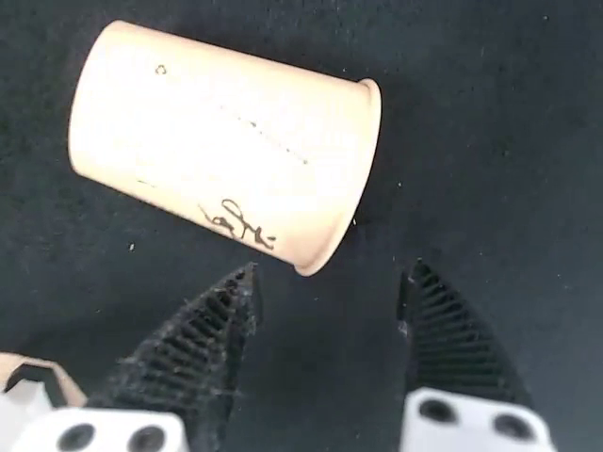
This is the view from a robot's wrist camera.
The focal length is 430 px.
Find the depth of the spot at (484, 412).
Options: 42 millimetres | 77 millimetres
77 millimetres
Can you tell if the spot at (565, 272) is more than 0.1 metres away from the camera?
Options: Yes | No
Yes
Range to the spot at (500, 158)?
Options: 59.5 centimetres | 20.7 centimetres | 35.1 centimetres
20.7 centimetres
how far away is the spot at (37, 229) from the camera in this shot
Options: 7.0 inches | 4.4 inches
7.0 inches
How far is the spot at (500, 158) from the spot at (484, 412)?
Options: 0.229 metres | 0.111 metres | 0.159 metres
0.159 metres
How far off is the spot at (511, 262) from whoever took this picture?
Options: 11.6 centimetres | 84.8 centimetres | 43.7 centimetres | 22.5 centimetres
22.5 centimetres
